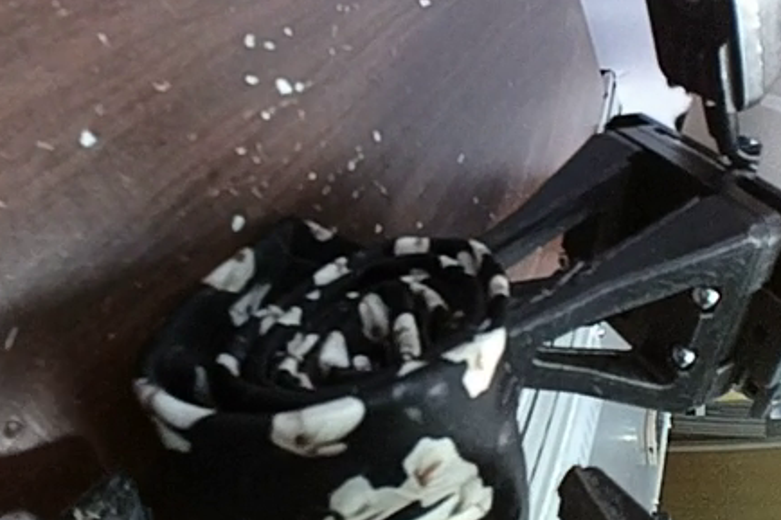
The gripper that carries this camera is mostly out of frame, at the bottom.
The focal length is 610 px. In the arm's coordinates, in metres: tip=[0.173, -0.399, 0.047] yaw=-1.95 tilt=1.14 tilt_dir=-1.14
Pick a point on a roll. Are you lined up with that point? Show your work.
Roll: at (333, 402)
Spot straight below the gripper: (355, 502)
Error right in the image ≈ -0.019 m
Error up in the image ≈ 0.020 m
Image right, in the arm's axes = (cos(yaw), sin(yaw)) = (cos(-1.95), sin(-1.95)) = (-0.370, -0.929)
Image up, in the arm's axes = (-sin(yaw), cos(yaw)) = (0.929, -0.370)
Move = error right * image right + error up * image up = -0.019 * (-0.370, -0.929) + 0.020 * (0.929, -0.370) = (0.026, 0.010) m
New position = tip + move = (0.173, -0.399) + (0.026, 0.010) = (0.199, -0.389) m
Distance to move = sqrt(0.026^2 + 0.010^2) = 0.028 m
Lined up (within 0.02 m)? 0.028 >= 0.02, so no
